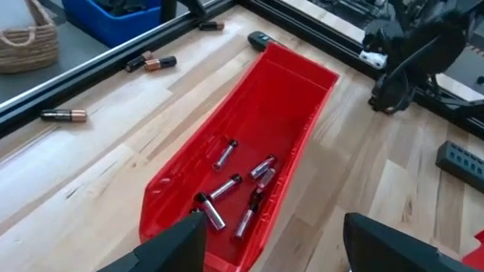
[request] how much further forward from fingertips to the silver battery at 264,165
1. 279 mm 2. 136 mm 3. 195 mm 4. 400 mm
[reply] 1
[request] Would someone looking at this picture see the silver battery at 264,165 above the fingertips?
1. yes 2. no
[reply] 1
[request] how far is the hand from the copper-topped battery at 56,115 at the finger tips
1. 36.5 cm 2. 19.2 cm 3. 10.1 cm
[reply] 1
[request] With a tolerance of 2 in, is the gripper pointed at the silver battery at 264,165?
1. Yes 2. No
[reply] 2
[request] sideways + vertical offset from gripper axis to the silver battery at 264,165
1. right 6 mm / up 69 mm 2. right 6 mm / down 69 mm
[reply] 2
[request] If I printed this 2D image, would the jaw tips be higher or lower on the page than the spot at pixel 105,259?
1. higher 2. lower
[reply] 1
